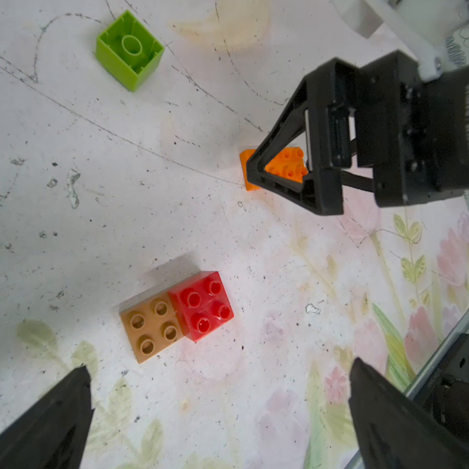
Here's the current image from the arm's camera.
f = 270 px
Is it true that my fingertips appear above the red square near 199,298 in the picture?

No

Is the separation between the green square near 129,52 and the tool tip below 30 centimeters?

Yes

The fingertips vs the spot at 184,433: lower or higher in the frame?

Higher

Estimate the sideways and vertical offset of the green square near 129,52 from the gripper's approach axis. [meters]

0.06 meters to the left and 0.10 meters up

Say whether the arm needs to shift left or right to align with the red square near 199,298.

Left

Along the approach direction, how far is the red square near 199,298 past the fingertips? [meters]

0.07 meters

